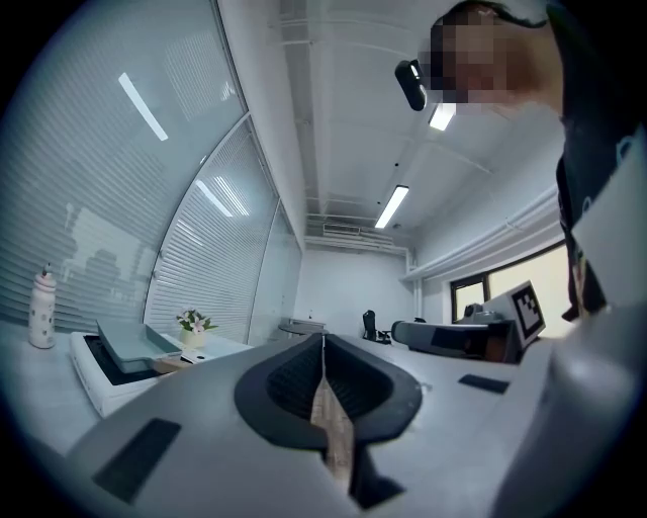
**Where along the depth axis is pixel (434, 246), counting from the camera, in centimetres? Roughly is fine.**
312

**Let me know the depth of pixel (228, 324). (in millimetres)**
1065

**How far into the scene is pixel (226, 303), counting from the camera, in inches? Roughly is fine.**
41

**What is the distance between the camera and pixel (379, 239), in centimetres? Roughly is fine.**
395

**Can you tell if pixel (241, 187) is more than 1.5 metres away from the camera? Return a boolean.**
false

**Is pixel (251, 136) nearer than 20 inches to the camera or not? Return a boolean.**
false

